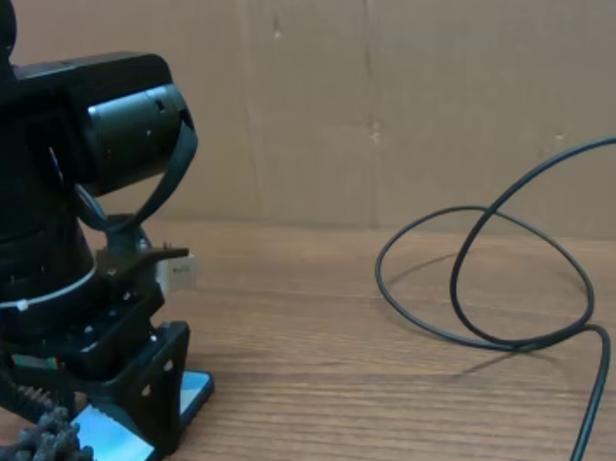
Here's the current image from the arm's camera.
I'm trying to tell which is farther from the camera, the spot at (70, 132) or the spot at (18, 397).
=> The spot at (18, 397)
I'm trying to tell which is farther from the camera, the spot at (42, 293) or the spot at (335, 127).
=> The spot at (335, 127)
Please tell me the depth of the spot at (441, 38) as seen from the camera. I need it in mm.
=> Around 546 millimetres
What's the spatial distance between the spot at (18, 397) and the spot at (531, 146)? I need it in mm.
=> Around 482 millimetres
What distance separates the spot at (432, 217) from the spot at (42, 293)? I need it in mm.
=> Around 424 millimetres
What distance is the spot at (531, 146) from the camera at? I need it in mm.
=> Around 552 millimetres
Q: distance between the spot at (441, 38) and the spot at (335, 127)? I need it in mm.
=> Around 147 millimetres
